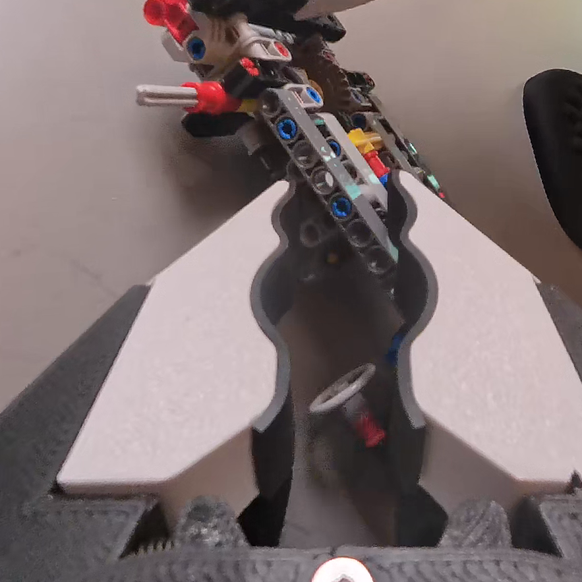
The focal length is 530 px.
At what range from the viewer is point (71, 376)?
0.271 ft

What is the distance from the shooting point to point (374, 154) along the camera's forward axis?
156 millimetres

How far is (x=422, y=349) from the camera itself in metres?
0.081

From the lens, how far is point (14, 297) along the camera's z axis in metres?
0.137

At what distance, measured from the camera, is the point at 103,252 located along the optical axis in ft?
0.494
